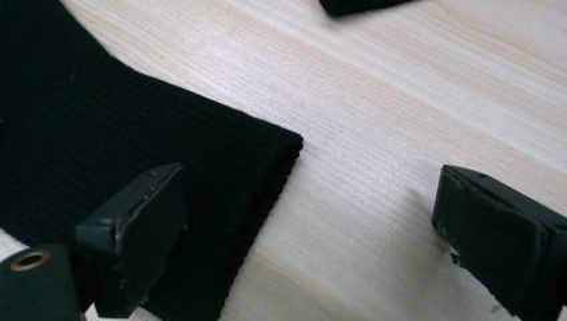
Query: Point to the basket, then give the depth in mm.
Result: Can't see any basket
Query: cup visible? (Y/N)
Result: N
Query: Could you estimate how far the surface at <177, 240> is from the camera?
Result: About 82mm
